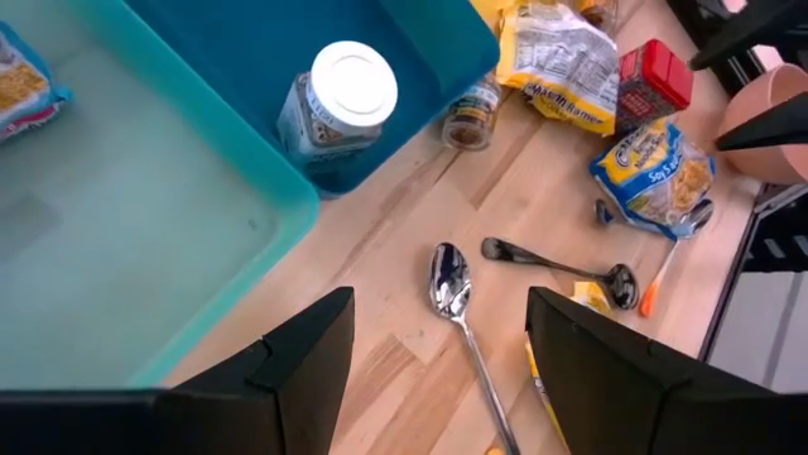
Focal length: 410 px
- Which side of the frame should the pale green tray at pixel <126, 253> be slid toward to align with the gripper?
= right
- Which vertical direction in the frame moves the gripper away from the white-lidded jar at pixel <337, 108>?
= down
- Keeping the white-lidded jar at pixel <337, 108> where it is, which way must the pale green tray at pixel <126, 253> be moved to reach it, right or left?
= right
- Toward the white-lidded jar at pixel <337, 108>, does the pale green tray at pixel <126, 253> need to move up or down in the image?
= up
